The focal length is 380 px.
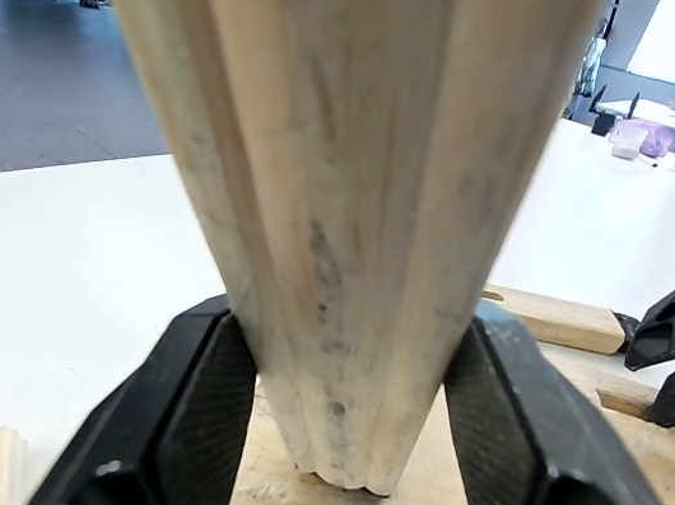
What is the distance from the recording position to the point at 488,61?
0.038 metres

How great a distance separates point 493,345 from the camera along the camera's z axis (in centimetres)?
6.4

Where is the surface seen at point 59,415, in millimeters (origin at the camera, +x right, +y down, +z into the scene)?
(-108, 64, 153)

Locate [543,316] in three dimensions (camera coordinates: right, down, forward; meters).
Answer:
(0.140, 0.043, 0.253)

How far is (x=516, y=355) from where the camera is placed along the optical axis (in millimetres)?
62

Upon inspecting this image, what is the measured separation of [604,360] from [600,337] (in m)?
0.016

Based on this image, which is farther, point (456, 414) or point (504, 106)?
point (456, 414)

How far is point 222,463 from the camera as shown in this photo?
0.069 meters

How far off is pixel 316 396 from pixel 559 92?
67mm

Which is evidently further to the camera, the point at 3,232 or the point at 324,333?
the point at 3,232

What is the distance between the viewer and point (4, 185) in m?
0.271

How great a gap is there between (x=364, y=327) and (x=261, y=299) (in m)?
0.018

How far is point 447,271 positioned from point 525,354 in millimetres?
22

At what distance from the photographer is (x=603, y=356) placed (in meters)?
0.253

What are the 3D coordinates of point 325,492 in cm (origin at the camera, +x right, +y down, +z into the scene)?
(-0.4, 7.6, 11.7)

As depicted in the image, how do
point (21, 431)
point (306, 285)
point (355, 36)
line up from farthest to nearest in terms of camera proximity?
point (21, 431), point (306, 285), point (355, 36)

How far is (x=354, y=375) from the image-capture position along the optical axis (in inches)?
2.83

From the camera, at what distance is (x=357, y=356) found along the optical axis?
0.068 meters

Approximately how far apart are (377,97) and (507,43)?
0.042ft

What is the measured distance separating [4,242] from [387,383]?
0.251 meters

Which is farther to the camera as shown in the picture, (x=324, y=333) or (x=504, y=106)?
(x=324, y=333)

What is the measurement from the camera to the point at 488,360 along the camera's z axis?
2.45 inches

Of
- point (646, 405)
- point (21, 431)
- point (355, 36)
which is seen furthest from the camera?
point (646, 405)
